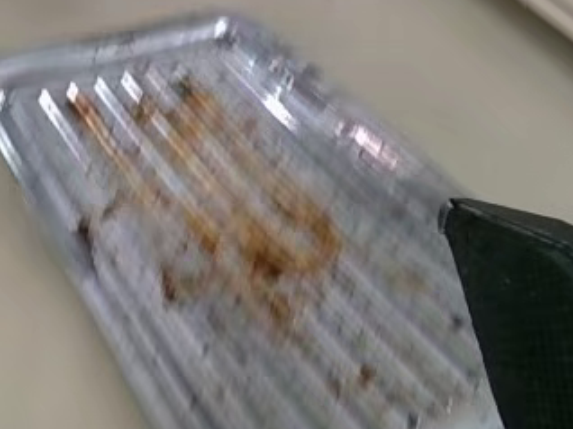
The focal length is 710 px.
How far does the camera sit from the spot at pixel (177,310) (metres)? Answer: approximately 0.226 metres
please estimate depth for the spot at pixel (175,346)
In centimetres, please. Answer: approximately 21.7 centimetres
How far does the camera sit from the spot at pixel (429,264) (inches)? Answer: approximately 10.2 inches
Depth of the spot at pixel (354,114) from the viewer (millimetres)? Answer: approximately 314 millimetres
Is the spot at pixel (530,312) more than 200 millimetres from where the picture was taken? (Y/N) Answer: N
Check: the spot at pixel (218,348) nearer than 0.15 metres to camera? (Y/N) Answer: N
